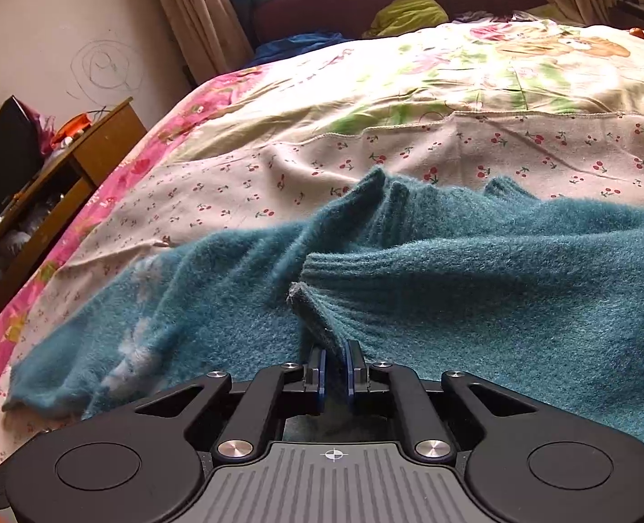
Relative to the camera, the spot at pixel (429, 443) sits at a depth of 2.2 in.
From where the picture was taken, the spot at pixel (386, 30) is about 51.9 in away.
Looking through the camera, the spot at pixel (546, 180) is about 8.8 in away.
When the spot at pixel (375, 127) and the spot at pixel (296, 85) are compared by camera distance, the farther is the spot at pixel (296, 85).
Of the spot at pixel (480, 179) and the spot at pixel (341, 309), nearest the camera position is the spot at pixel (341, 309).
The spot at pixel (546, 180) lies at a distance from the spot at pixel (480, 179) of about 2.3 in.
